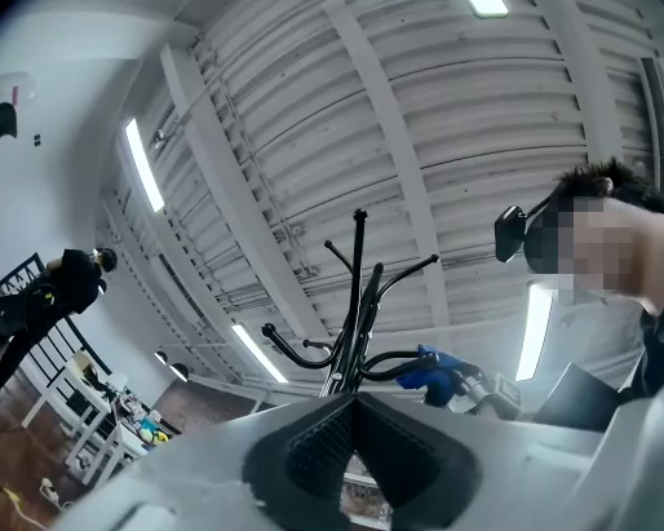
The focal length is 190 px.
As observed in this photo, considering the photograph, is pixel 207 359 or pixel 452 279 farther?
pixel 207 359

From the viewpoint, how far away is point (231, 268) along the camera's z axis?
2762 millimetres

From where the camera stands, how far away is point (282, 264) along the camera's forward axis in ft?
7.465

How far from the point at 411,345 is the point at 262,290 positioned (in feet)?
7.184

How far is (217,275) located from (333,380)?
3323mm

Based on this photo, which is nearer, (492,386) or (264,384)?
(492,386)

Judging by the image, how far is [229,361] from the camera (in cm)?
402.8

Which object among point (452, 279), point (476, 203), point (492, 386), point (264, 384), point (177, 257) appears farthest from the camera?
point (264, 384)

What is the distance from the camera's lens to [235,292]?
2996 millimetres

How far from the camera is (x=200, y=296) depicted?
3.090 m

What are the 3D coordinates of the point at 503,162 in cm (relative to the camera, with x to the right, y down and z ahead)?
(130.2, -88.1, 113.8)

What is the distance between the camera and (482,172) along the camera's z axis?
124.8cm

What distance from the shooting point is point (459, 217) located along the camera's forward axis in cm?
147.2

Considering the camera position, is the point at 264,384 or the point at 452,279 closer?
the point at 452,279

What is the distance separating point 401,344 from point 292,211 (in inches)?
82.35

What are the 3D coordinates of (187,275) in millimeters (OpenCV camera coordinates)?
(-2468, 105, 2991)

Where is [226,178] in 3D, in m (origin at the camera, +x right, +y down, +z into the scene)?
(-1.077, -0.904, 1.863)

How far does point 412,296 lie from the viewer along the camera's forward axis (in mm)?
1955

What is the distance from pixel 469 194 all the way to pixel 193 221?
11.247 ft

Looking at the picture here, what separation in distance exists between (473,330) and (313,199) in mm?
2272

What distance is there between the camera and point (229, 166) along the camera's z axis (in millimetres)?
1909

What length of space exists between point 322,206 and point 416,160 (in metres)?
0.967

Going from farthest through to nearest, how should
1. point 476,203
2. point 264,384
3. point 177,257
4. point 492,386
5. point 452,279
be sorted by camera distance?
1. point 264,384
2. point 177,257
3. point 452,279
4. point 476,203
5. point 492,386
